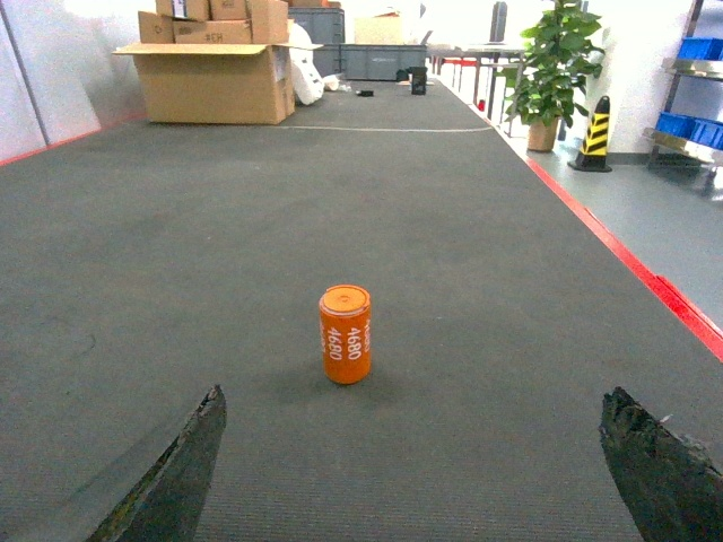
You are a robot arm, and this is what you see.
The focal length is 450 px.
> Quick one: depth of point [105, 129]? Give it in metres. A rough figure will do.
1.48 m
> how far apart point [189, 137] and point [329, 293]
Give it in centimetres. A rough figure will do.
118 cm
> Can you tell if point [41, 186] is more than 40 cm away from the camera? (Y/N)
Y
